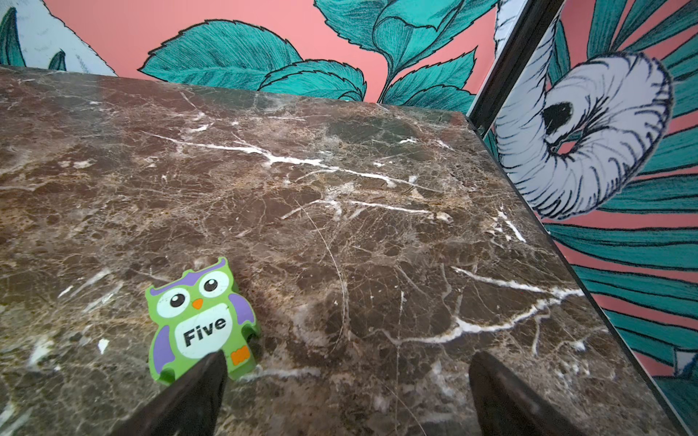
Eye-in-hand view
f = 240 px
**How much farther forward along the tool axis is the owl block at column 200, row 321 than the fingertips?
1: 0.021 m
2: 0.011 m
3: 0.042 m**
3

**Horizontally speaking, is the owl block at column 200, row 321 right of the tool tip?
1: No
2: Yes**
1

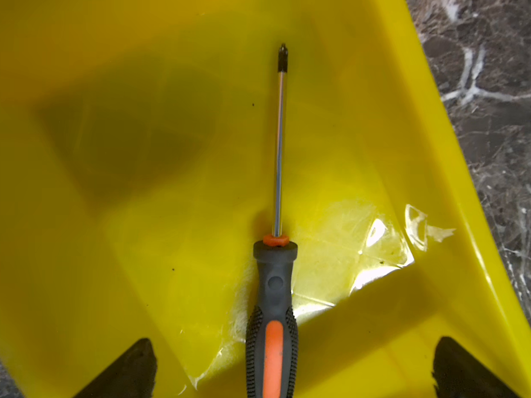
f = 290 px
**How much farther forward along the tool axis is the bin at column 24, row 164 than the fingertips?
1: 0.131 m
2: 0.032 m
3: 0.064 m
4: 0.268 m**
3

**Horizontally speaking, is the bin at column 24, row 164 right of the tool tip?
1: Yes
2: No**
2

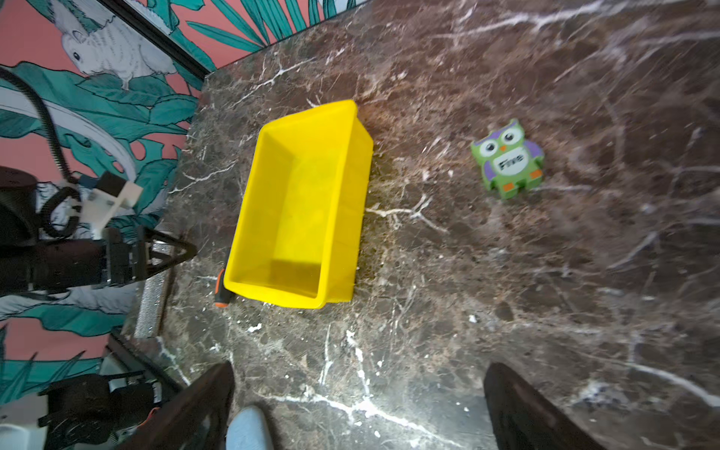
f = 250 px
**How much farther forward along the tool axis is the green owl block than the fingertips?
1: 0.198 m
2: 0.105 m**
1

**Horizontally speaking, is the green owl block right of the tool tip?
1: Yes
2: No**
1

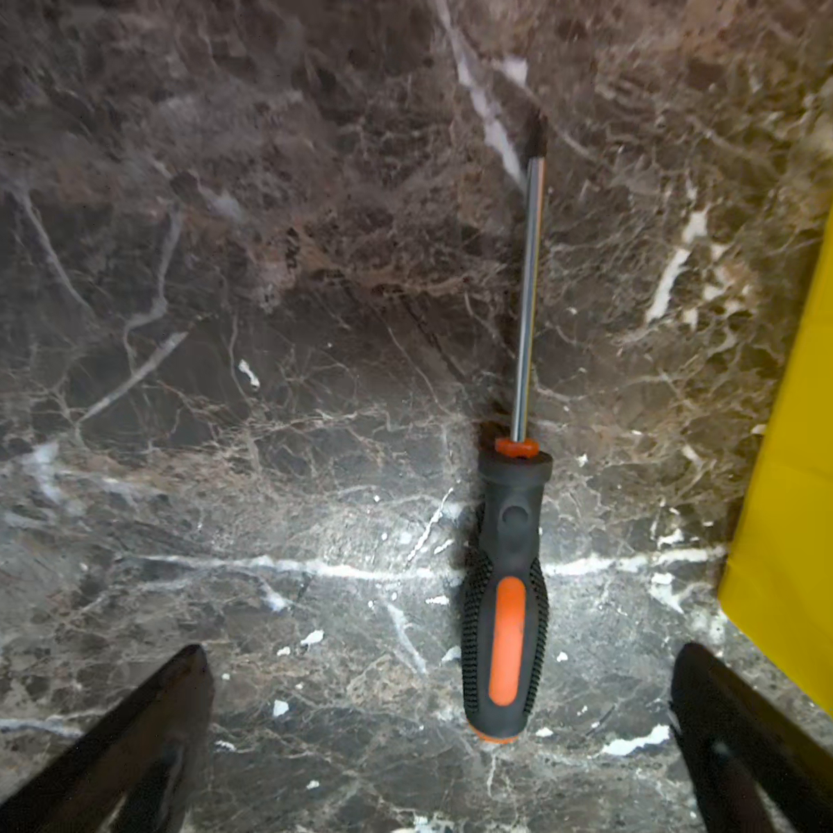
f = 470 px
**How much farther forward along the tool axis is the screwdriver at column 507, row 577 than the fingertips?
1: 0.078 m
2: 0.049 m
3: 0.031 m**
2

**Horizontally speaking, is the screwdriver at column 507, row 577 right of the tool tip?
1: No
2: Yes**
2

